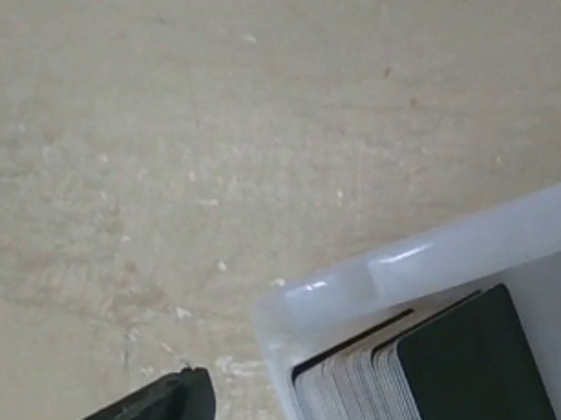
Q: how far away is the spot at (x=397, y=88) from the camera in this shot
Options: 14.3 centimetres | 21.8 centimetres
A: 21.8 centimetres
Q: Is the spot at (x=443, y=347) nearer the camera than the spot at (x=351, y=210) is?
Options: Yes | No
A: Yes
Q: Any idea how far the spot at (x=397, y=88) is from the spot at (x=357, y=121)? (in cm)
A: 1.5 centimetres
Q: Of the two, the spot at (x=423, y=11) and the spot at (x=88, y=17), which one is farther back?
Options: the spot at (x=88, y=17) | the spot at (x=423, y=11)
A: the spot at (x=88, y=17)
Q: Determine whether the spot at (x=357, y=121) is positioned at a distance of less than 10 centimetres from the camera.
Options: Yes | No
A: No
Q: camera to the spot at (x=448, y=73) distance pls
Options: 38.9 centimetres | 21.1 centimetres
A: 21.1 centimetres
